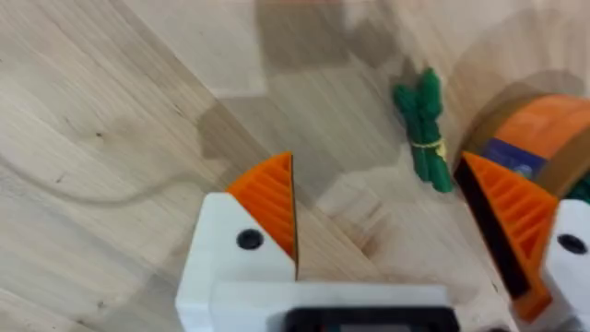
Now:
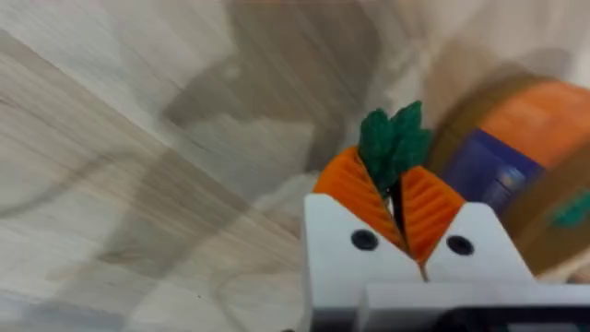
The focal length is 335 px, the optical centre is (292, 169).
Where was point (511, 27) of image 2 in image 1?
[514, 54]
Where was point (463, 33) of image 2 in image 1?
[473, 60]
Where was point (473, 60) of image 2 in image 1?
[486, 80]
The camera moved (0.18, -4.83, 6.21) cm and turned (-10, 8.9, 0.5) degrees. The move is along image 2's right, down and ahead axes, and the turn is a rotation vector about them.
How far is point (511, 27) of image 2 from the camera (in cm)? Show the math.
Match in image 1: (514, 54)
Lens distortion: small
Corrected for the turn = (514, 54) rotated by (10, -8.9, -0.5) degrees = (458, -4)
Shift in x = 458 − 511 = -53 px
Pixels from centre = 458 − 292 = 166 px
Depth = (focal length × move right − pixels from centre × move ahead) / shift = (335 × 0.18 − 166 × 6.21) / (-53) = (60.3 − 1030.86) / (-53) = -970.56 / (-53) = 18.3 cm
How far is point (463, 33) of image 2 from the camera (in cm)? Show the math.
Match in image 1: (473, 60)
Lens distortion: small
Corrected for the turn = (473, 60) rotated by (10, -8.9, -0.5) degrees = (420, 0)
Shift in x = 420 − 463 = -43 px
Pixels from centre = 420 − 292 = 128 px
Depth = (focal length × move right − pixels from centre × move ahead) / shift = (335 × 0.18 − 128 × 6.21) / (-43) = (60.3 − 794.88) / (-43) = -734.58 / (-43) = 17.1 cm
